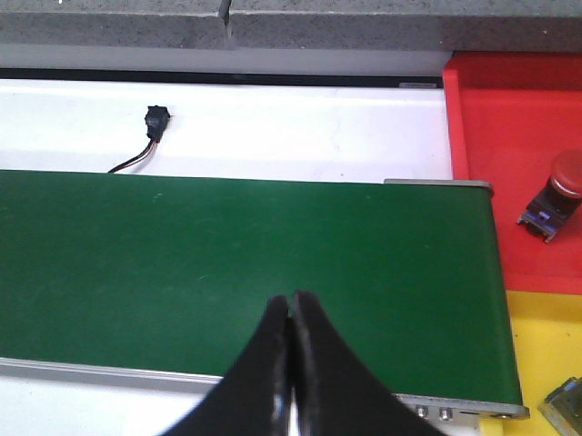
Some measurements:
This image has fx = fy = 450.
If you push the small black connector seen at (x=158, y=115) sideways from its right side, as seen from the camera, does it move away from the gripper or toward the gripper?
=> away from the gripper
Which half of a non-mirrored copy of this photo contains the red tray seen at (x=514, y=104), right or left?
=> right
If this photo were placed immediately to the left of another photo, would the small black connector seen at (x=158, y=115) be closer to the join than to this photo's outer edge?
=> no
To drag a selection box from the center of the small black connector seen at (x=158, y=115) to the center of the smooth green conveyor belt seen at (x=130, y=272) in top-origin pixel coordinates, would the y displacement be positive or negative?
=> positive
